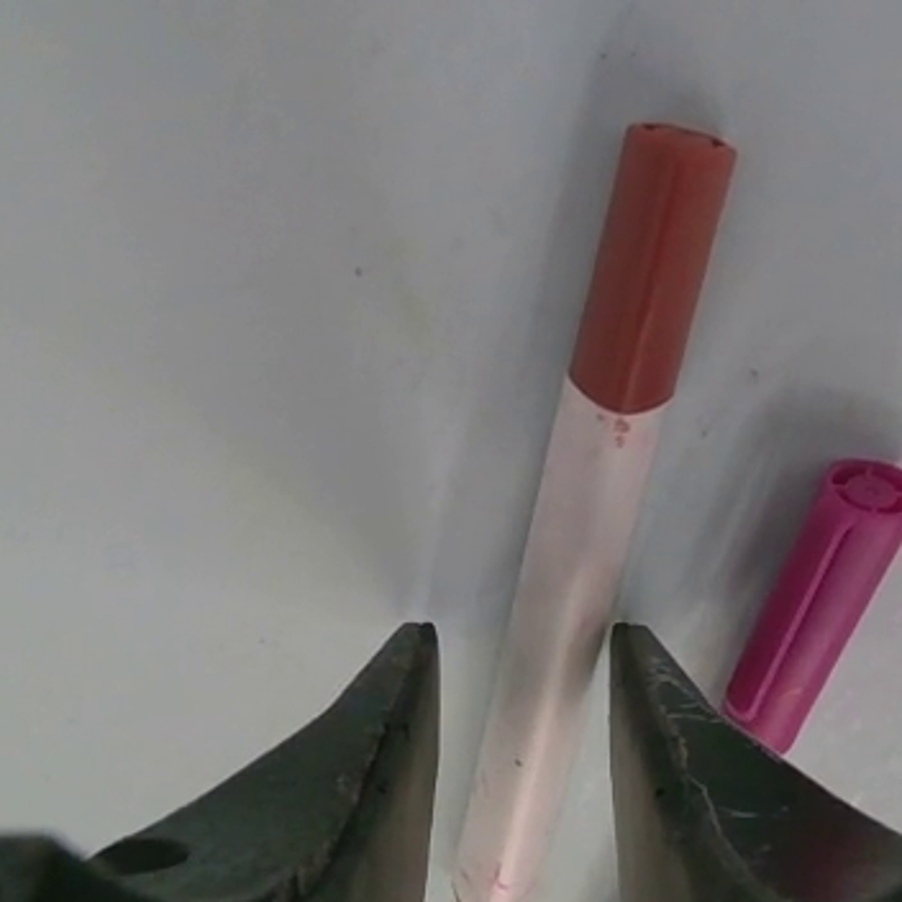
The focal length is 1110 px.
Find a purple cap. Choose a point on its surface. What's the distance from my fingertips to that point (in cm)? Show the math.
Where the fingertips would meet: at (523, 643), depth ≈ 14.9 cm
Purple cap: at (862, 516), depth ≈ 13.1 cm
Forward = object depth - fingertip depth = 13.1 - 14.9 = -1.8 cm
Right of the fingertips ≈ 4.1 cm
Down from the fingertips ≈ -1.7 cm
Distance = √(forward² + right² + down²) = √((-1.8)² + 4.1² + (-1.7)²) = 4.8 cm
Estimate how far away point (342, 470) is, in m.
0.146
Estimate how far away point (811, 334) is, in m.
0.131
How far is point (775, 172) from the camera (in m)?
0.123
